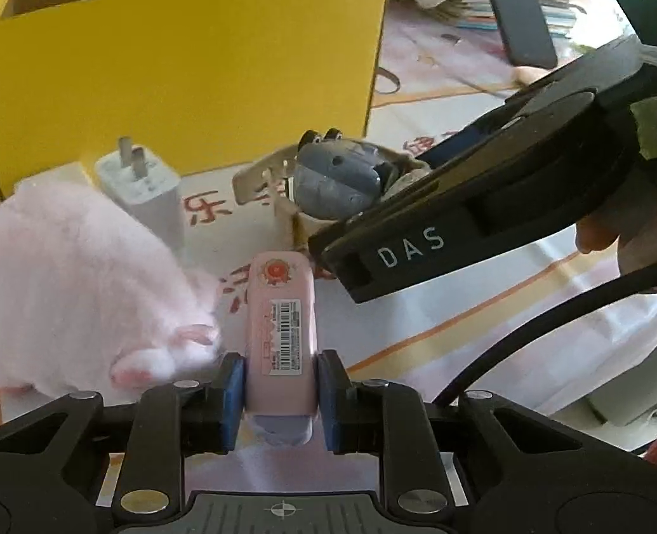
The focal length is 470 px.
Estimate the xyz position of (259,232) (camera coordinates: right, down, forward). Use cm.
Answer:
(-3.6, -1.8, 24.7)

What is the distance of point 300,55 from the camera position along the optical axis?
9.72 inches

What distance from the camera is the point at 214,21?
0.210 metres

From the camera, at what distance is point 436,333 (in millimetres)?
215

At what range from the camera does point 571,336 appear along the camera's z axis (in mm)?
223

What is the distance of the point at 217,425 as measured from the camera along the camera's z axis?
94mm

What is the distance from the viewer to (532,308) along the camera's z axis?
0.232 metres

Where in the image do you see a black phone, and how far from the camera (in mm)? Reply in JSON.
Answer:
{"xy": [516, 11], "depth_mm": 478}

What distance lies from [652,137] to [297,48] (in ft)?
0.687

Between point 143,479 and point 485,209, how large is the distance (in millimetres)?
84

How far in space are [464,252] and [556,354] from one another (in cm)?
14.4

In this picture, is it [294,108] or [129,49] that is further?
[294,108]

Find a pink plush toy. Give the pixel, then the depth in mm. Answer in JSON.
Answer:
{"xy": [68, 293], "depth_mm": 126}

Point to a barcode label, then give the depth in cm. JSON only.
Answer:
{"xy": [281, 325], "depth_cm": 13.7}

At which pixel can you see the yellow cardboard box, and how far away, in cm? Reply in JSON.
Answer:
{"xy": [170, 77], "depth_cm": 22.1}

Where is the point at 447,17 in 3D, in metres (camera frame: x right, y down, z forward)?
(0.166, -0.331, 0.561)

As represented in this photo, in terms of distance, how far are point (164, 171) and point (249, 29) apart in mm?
90

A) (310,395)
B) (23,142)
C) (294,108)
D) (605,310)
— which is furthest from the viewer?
(294,108)

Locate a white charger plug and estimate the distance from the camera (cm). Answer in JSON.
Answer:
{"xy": [145, 192], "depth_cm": 18.6}

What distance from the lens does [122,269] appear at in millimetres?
127

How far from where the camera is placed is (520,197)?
9.4 cm

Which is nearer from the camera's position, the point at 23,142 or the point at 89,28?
the point at 89,28
